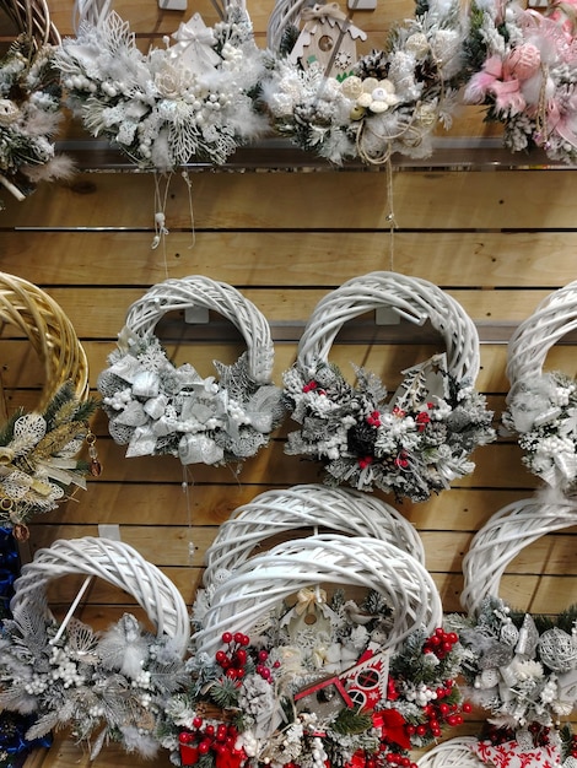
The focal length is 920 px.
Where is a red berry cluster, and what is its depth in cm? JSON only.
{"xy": [440, 715], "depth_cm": 131.4}
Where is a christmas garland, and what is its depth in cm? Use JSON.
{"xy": [379, 420], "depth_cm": 126.8}
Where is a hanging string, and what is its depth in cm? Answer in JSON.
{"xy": [391, 211], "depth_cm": 133.7}
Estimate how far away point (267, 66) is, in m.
1.24
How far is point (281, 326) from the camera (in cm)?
139.6
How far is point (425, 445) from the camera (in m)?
1.27
